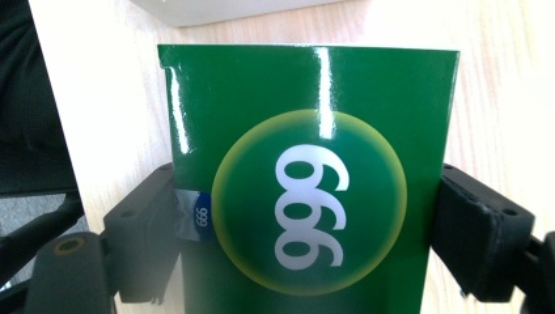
1. Quick one: depth of the spot at pixel column 394, row 71?
71 mm
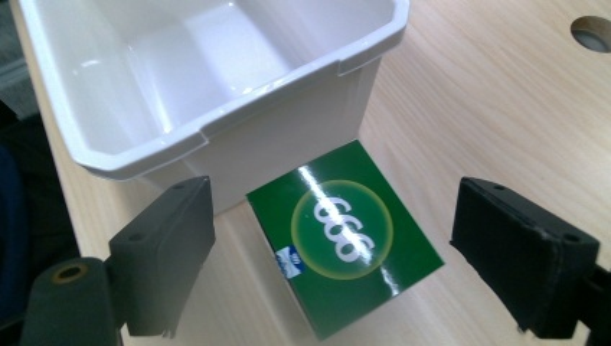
2. Quick one: depth of the spot at pixel column 225, row 205?
241 mm
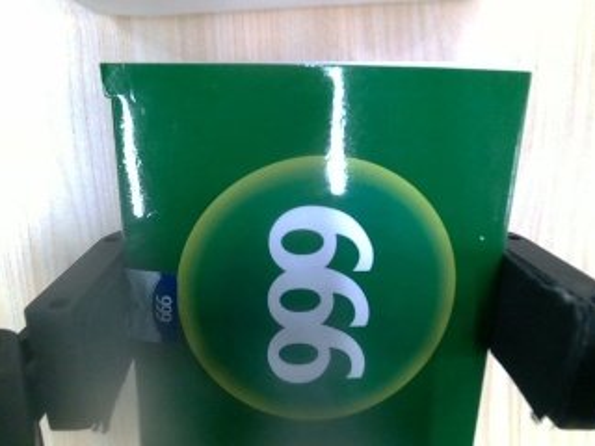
3. Quick one: depth of the spot at pixel column 218, row 93?
71 mm
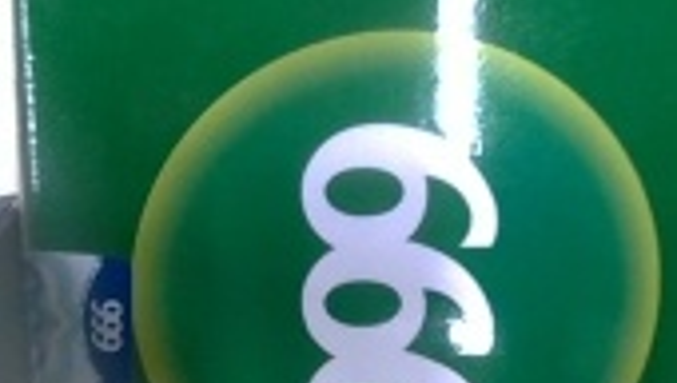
4. Quick one: depth of the spot at pixel column 615, row 253?
82 mm
